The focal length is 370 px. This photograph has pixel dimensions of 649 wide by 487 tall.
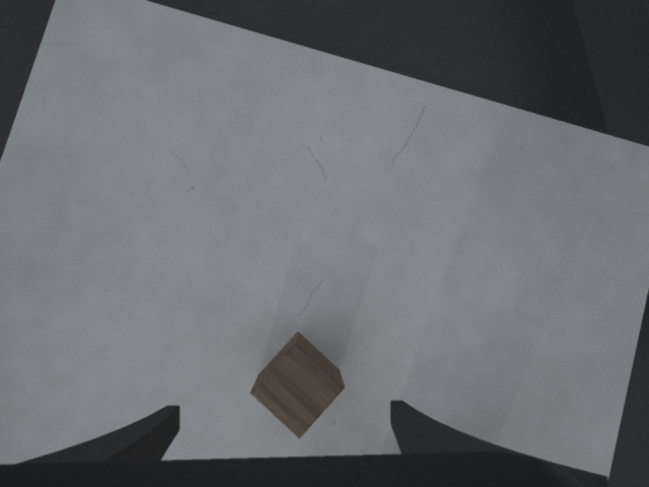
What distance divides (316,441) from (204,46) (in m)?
0.226

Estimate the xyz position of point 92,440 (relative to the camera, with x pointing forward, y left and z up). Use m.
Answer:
(0.090, 0.056, -0.048)

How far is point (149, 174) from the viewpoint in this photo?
202 mm

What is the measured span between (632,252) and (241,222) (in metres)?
0.222

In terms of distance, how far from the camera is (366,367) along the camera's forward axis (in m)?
0.201

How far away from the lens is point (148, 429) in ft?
0.320

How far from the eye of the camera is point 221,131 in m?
0.205

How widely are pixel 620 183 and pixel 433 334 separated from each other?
0.458 feet

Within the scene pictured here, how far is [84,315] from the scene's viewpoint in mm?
196

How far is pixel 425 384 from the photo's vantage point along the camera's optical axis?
0.202 meters

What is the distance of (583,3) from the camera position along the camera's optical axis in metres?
0.560

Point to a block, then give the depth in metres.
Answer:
(298, 385), 0.169 metres

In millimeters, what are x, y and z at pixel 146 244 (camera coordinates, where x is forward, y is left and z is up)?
(200, 96, 0)

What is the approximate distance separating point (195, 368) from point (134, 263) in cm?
6.5

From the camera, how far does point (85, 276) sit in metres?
0.197
